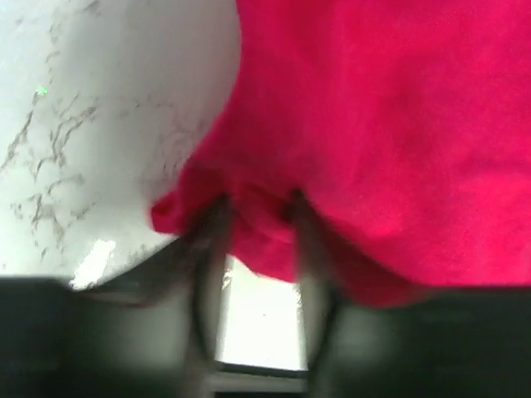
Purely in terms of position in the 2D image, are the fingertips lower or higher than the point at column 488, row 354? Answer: higher
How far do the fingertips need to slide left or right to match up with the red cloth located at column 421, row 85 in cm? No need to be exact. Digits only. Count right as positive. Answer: 5
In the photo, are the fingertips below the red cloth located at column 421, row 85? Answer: yes
